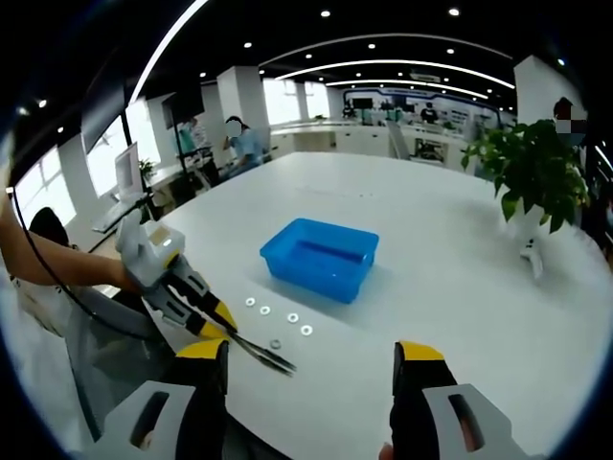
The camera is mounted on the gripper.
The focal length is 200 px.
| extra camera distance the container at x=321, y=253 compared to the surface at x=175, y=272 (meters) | 0.16 |
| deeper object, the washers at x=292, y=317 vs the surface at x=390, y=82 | surface at x=390, y=82 |
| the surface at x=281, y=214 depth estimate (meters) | 0.53 |
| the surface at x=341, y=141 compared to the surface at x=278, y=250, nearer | surface at x=278, y=250 |
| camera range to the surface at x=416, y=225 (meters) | 0.43 |
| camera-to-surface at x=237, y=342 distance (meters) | 0.25 |
